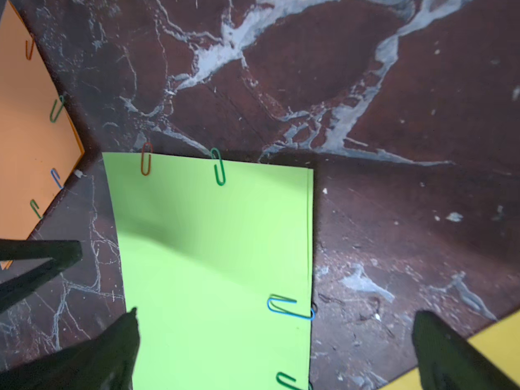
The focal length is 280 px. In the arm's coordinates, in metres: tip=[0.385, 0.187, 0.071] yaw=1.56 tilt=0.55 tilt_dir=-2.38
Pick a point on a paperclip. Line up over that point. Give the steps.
Paperclip: at (280, 373)
Going straight down, the gripper lands at: (319, 261)
Error right in the image ~ -0.024 m
Error up in the image ~ -0.070 m
Image right, in the arm's axes = (cos(yaw), sin(yaw)) = (cos(1.56), sin(1.56)) = (0.011, 1.000)
Image up, in the arm's axes = (-sin(yaw), cos(yaw)) = (-1.000, 0.011)
Move = error right * image right + error up * image up = -0.024 * (0.011, 1.000) + (-0.070) * (-1.000, 0.011) = (0.070, -0.025) m
New position = tip + move = (0.385, 0.187) + (0.070, -0.025) = (0.455, 0.162) m
Length of the move = sqrt(0.070**2 + (-0.025)**2) = 0.074 m
Lined up before moving (within 0.02 m)? 0.074 >= 0.02, so no
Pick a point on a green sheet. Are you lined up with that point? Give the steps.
Green sheet: at (214, 246)
Going straight down, the gripper lands at: (319, 261)
Error right in the image ~ -0.069 m
Error up in the image ~ -0.003 m
Image right, in the arm's axes = (cos(yaw), sin(yaw)) = (cos(1.56), sin(1.56)) = (0.011, 1.000)
Image up, in the arm's axes = (-sin(yaw), cos(yaw)) = (-1.000, 0.011)
Move = error right * image right + error up * image up = -0.069 * (0.011, 1.000) + (-0.003) * (-1.000, 0.011) = (0.002, -0.069) m
New position = tip + move = (0.385, 0.187) + (0.002, -0.069) = (0.387, 0.118) m
Length of the move = sqrt(0.002**2 + (-0.069)**2) = 0.069 m
Lined up (within 0.02 m)? 0.069 >= 0.02, so no
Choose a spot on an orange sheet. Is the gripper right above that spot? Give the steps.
Orange sheet: at (10, 147)
Going straight down, the gripper lands at: (319, 261)
Error right in the image ~ -0.303 m
Error up in the image ~ 0.052 m
Image right, in the arm's axes = (cos(yaw), sin(yaw)) = (cos(1.56), sin(1.56)) = (0.011, 1.000)
Image up, in the arm's axes = (-sin(yaw), cos(yaw)) = (-1.000, 0.011)
Move = error right * image right + error up * image up = -0.303 * (0.011, 1.000) + 0.052 * (-1.000, 0.011) = (-0.055, -0.302) m
New position = tip + move = (0.385, 0.187) + (-0.055, -0.302) = (0.330, -0.115) m
Length of the move = sqrt((-0.055)**2 + (-0.302)**2) = 0.307 m
Lined up (within 0.02 m)? 0.307 >= 0.02, so no
